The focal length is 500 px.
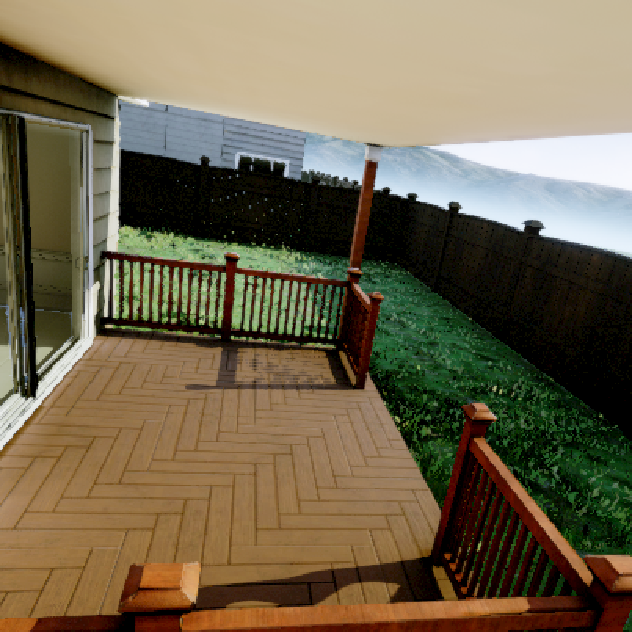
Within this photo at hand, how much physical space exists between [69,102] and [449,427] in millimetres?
4674

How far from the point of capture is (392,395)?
6076 millimetres

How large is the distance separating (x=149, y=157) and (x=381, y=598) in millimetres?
14262

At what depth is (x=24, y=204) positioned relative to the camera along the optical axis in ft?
12.3

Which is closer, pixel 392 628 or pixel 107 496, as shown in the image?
pixel 392 628

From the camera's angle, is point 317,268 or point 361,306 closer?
point 361,306

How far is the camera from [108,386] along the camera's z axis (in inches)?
182

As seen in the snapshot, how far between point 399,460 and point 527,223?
6229 millimetres

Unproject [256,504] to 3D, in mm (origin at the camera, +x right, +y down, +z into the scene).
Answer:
(-372, 1234, 3251)

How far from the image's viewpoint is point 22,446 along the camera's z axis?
360 centimetres

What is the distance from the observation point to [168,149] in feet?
64.3

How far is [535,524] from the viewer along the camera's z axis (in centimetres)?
196

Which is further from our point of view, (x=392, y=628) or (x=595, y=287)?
(x=595, y=287)

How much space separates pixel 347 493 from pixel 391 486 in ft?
1.18

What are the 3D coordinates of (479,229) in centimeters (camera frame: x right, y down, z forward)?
(355, -183, 1062)

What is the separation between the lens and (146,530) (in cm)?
292

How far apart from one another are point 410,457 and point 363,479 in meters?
0.57

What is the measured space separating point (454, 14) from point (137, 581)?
1583 mm

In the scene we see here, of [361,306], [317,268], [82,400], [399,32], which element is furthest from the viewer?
[317,268]

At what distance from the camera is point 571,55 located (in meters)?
1.27

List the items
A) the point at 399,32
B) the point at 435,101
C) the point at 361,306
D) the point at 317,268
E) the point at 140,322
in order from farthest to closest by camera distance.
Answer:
the point at 317,268 > the point at 140,322 > the point at 361,306 > the point at 435,101 > the point at 399,32

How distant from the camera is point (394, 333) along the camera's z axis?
8.56 meters

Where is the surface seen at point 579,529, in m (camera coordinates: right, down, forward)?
(2.22, 1.80, 3.91)
